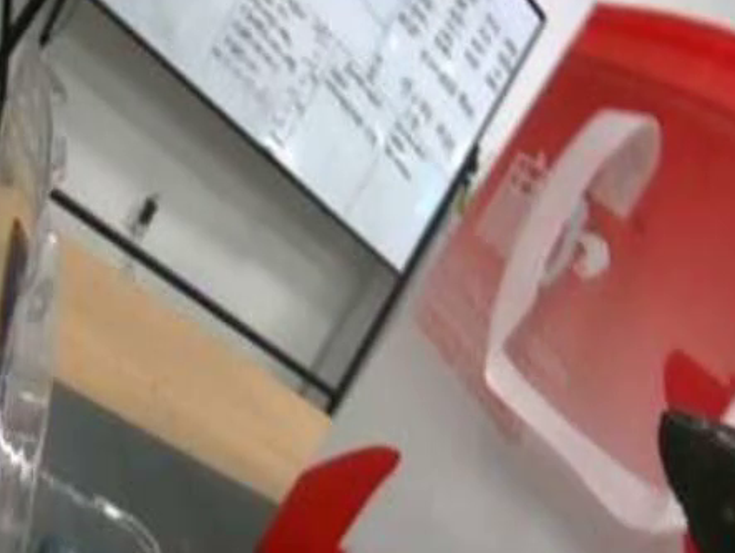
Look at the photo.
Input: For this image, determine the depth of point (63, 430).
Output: ~39.5 cm.
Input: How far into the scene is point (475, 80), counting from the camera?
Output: ~320.4 cm.
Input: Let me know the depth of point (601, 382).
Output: ~33.8 cm.
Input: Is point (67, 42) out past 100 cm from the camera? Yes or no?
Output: Yes.
